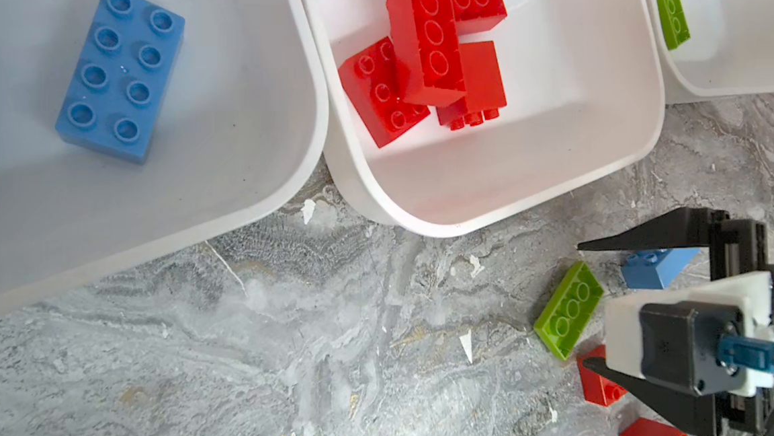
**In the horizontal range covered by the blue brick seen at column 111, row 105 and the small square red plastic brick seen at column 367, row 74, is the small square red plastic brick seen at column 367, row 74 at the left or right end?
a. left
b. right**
b. right

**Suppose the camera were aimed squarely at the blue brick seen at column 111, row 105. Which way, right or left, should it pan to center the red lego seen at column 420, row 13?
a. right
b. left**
a. right

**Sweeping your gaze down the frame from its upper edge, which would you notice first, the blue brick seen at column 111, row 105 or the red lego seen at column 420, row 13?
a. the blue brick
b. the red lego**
b. the red lego

